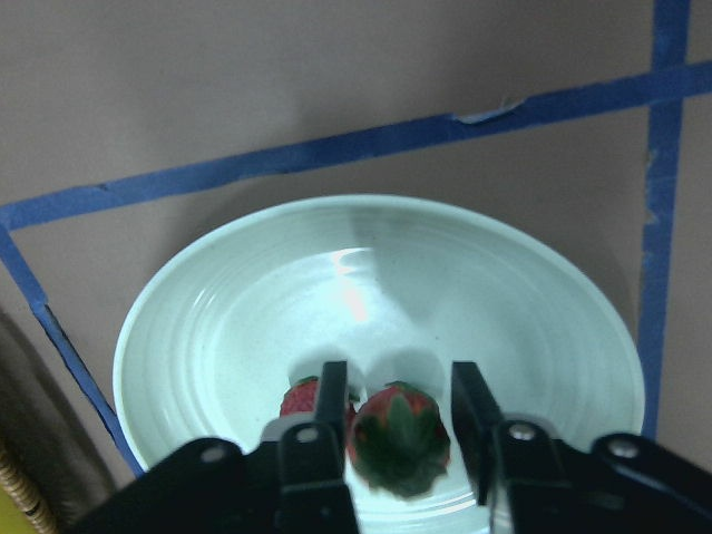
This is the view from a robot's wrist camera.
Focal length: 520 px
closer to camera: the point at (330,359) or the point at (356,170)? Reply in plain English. Of the two, the point at (330,359) and the point at (356,170), the one nearest the camera is the point at (356,170).
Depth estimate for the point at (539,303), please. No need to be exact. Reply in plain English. In this image, the depth of the point at (539,303) is roughly 18cm.
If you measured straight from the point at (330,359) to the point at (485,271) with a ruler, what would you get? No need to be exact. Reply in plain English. Measured point to point, the point at (330,359) and the point at (485,271) are 7cm apart.
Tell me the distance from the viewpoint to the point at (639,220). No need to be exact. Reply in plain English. In camera coordinates, the point at (639,220) has a depth of 17cm.
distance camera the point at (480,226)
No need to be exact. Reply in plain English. The depth of the point at (480,226) is 15cm.
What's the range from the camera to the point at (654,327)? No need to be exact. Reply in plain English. The point at (654,327) has a depth from the camera of 19cm.
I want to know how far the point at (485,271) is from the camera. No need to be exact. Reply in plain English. The camera sees the point at (485,271) at a depth of 17cm.
